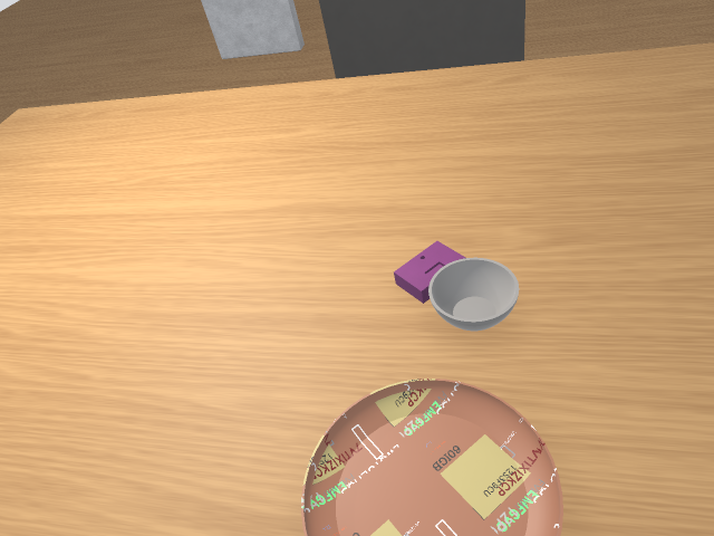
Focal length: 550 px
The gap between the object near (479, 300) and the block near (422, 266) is 1.5 centimetres.
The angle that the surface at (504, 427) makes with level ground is 32 deg.
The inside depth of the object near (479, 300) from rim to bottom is 4.0 centimetres.
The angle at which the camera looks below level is 42 deg.
